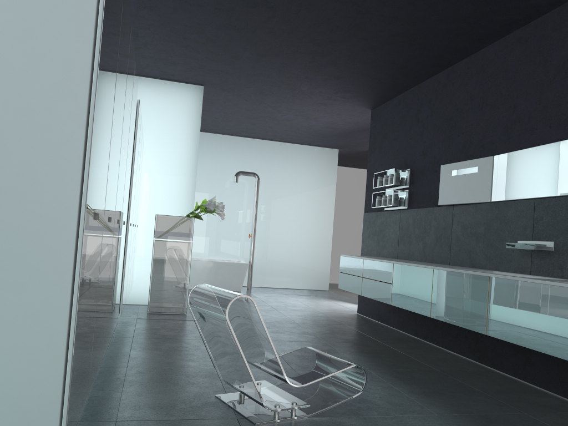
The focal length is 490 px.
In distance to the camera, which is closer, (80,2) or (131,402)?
(80,2)

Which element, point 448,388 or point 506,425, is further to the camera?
point 448,388

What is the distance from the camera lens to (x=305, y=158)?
12.9 meters

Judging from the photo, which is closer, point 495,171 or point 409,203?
point 495,171

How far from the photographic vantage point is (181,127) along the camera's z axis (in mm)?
8315

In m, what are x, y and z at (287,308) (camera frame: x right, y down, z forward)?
(0.07, 1.56, 9.02)

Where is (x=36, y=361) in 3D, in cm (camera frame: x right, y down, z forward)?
(-91, 51, 180)

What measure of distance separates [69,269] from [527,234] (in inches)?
182

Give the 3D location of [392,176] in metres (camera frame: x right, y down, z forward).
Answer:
(1.72, -0.74, 7.75)

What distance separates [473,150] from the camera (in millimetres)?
6095

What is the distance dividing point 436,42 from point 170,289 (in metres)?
5.03

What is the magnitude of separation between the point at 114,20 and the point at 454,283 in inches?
159

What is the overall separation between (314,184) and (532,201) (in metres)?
8.13

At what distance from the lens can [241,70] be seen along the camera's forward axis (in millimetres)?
7511

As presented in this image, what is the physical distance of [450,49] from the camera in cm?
617

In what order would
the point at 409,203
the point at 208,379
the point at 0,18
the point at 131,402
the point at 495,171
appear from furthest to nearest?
the point at 409,203, the point at 495,171, the point at 208,379, the point at 131,402, the point at 0,18

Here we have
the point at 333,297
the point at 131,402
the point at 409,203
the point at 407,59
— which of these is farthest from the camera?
the point at 333,297

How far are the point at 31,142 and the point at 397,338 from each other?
5940 mm

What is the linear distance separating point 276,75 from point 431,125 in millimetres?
2474

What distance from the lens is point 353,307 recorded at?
9.98 metres

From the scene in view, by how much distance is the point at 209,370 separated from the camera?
4519 millimetres

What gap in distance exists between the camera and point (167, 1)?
5445 millimetres

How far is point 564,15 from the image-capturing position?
15.9 feet
